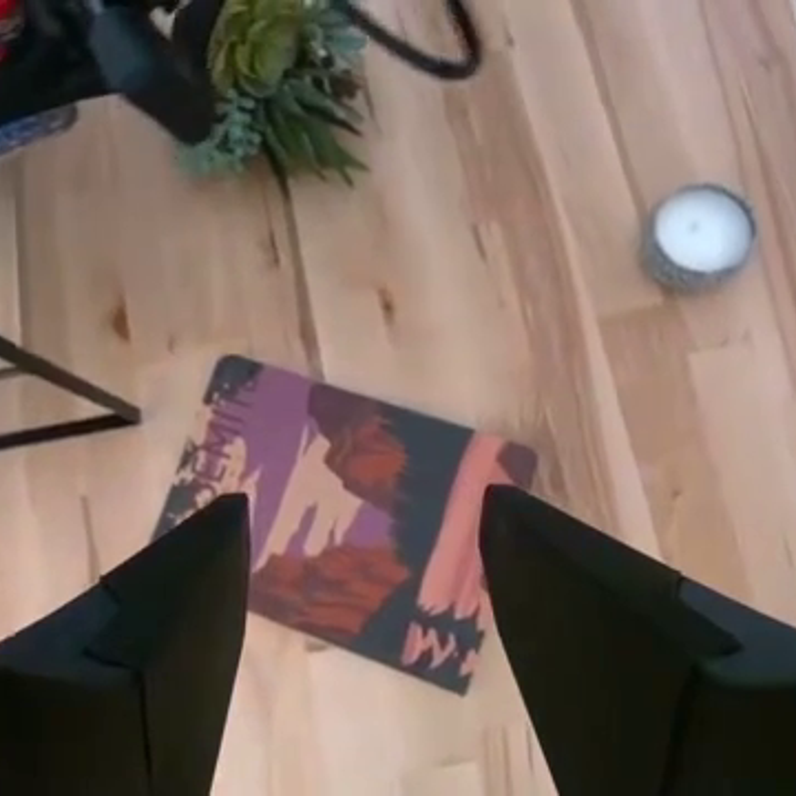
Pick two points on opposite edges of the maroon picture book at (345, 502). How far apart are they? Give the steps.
True span ~ 15.2 cm
Edge pixels: (304, 633), (378, 401)
Apparent span = sqrt((378 - 304)**2 + (633 - 401)**2) = 244 px
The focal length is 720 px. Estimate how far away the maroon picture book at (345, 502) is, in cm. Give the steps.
Depth = focal length * true span / apparent span = 720 * 15.2 / 244 = 44.9 cm
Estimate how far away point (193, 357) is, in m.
0.50
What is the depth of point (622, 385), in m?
0.45
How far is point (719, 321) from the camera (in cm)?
44.8
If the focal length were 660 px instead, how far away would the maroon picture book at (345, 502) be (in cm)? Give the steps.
Depth = focal length * true span / apparent span = 660 * 15.2 / 244 = 41.1 cm
